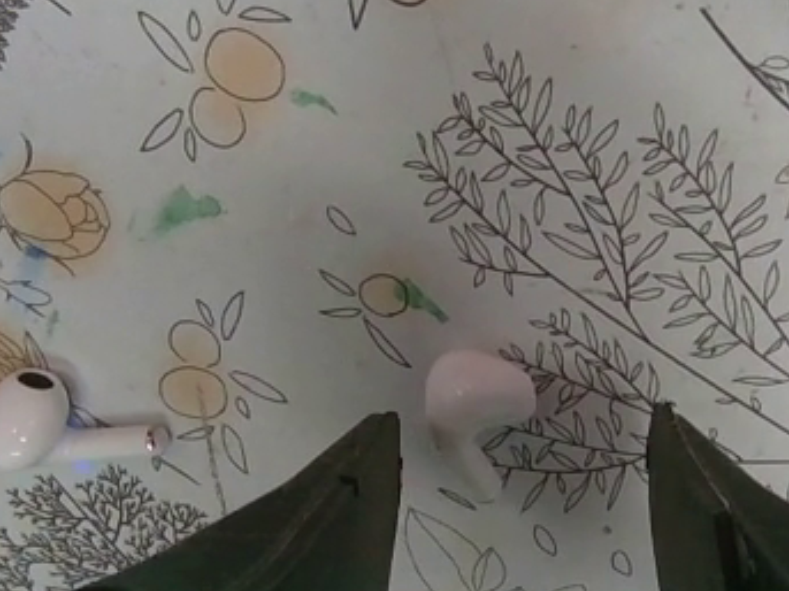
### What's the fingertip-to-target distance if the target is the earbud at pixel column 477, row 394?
My estimate: 1.4 cm.

